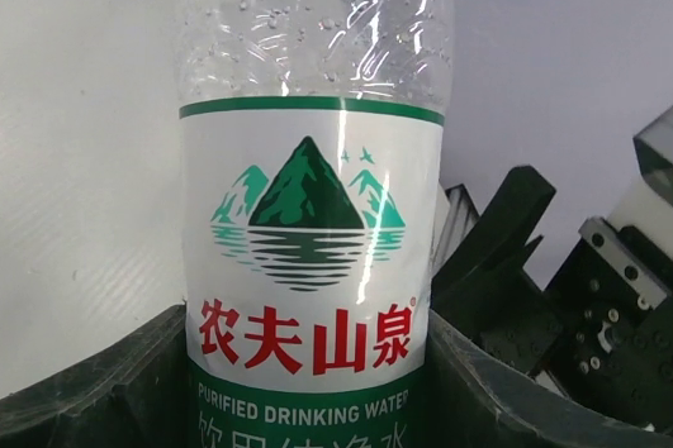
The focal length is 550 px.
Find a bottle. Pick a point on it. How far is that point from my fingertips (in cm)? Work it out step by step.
Where the fingertips would meet: pixel (306, 316), depth ~ 14.9 cm
Bottle: pixel (314, 52), depth ~ 9.8 cm
Forward = object depth - fingertip depth = 9.8 - 14.9 = -5.1 cm
Right of the fingertips ~ 0.3 cm
Down from the fingertips ~ -5.3 cm
Straight-line distance = sqrt(forward**2 + right**2 + down**2) = sqrt((-5.1)**2 + 0.3**2 + (-5.3)**2) = 7.4 cm
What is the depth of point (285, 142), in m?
0.095
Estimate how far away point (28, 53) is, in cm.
31.5
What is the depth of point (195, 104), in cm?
10.4
